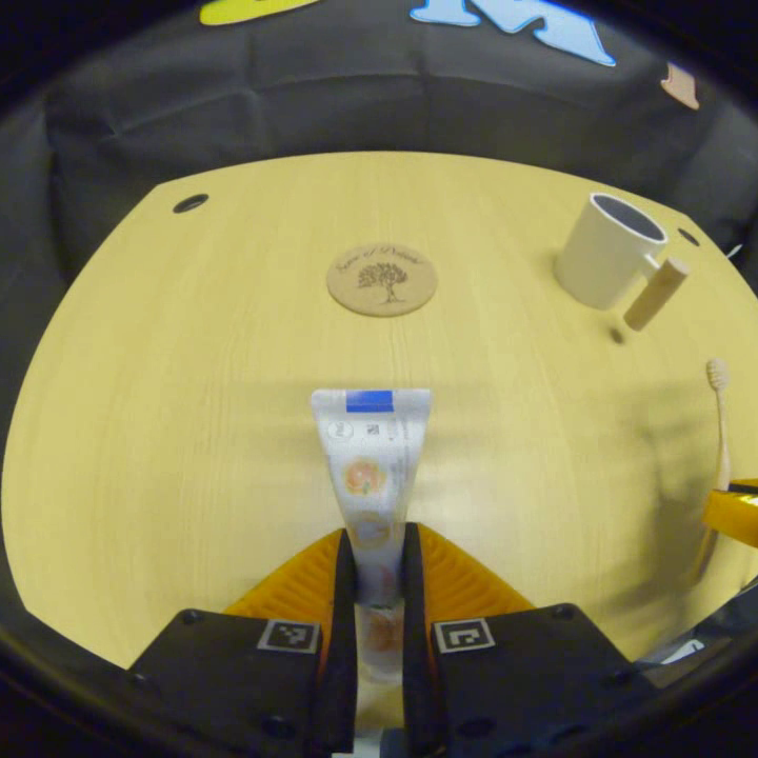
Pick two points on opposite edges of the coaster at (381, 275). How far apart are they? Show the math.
Actual span ≈ 9.7 cm
Opposite edges: (326, 280), (436, 280)
Span in the image = 436 - 326 = 110 px
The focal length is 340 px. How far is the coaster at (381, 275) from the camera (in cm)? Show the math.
Depth = focal length * actual span / span in the image = 340 * 9.7 / 110 = 30.0 cm
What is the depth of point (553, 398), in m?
0.228
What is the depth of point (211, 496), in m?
0.187
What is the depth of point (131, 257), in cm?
32.9
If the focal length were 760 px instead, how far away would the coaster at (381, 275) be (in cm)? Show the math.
Depth = focal length * actual span / span in the image = 760 * 9.7 / 110 = 67.0 cm
